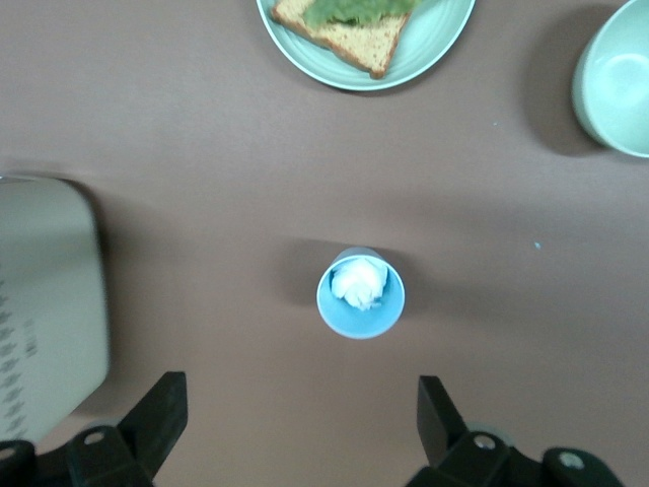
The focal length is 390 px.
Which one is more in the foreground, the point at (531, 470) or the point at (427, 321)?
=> The point at (531, 470).
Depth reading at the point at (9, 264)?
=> ~310 millimetres.
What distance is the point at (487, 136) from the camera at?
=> ~387 millimetres.
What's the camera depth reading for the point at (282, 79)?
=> ~385 millimetres.
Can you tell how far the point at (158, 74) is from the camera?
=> ~390 millimetres.
